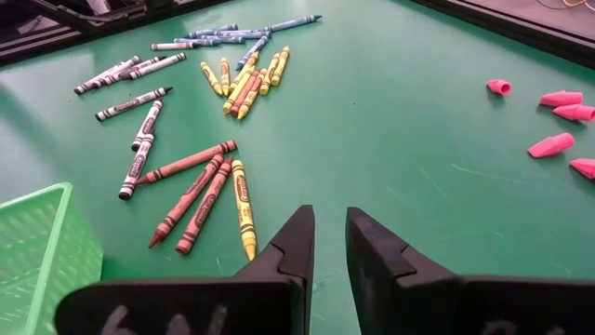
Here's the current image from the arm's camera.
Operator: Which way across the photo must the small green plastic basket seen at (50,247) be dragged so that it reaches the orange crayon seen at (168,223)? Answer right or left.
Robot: right
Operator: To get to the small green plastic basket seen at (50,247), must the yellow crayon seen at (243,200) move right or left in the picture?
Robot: left
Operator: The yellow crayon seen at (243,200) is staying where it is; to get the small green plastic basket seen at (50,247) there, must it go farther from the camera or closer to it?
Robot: farther
